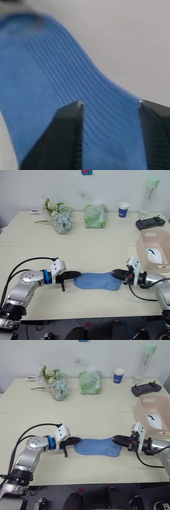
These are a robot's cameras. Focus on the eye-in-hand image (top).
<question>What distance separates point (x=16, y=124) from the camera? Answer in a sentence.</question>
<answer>Seen from the camera, point (x=16, y=124) lies at a depth of 17.1 centimetres.</answer>
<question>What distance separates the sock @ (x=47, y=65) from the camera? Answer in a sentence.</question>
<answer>Seen from the camera, the sock @ (x=47, y=65) lies at a depth of 20.2 centimetres.</answer>
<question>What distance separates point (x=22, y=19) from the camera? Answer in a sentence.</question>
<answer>Seen from the camera, point (x=22, y=19) lies at a depth of 25.2 centimetres.</answer>
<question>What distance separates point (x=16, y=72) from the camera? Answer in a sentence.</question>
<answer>Seen from the camera, point (x=16, y=72) lies at a depth of 20.2 centimetres.</answer>
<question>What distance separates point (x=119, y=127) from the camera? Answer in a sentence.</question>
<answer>Seen from the camera, point (x=119, y=127) lies at a depth of 15.2 centimetres.</answer>
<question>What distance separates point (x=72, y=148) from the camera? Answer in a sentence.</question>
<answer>Seen from the camera, point (x=72, y=148) lies at a depth of 6.7 centimetres.</answer>
